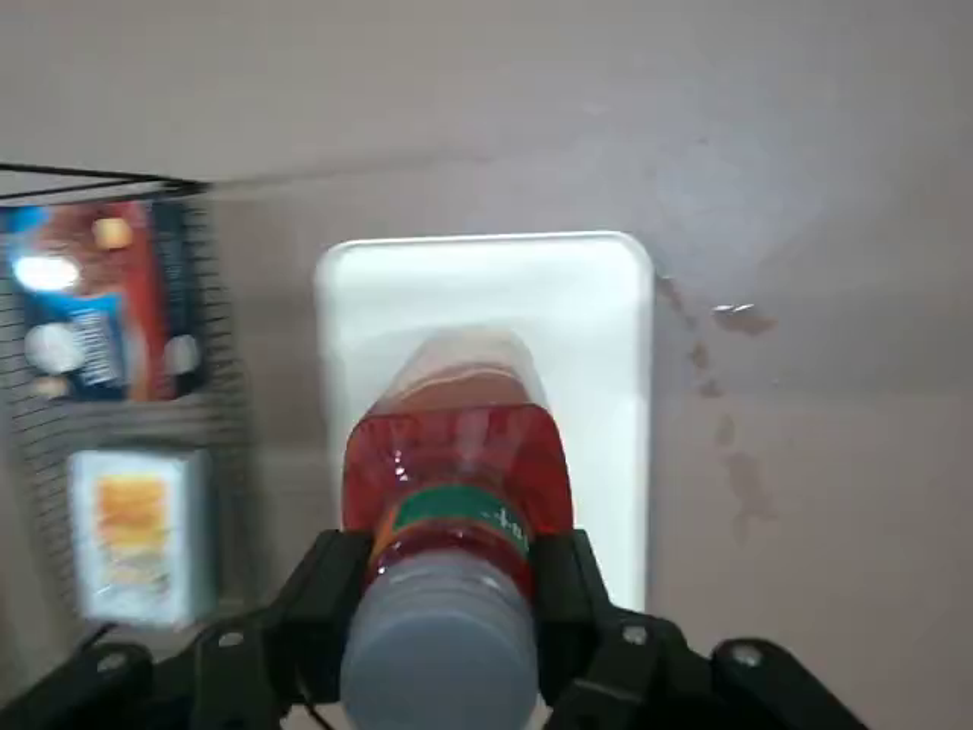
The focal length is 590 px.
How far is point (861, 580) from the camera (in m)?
0.491
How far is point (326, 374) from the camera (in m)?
0.495
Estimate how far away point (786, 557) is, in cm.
49.2
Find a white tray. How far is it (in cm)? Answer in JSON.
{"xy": [572, 292], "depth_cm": 46.2}
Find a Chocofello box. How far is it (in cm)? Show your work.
Position in the image: (82, 262)
Edges: (84, 202), (119, 398)
Span in the image = sqrt((119 - 84)^2 + (398 - 202)^2) = 199 px
Real span ≈ 14.8 cm
Depth = focal length * real span / span in the image = 590 * 14.8 / 199 = 43.9 cm
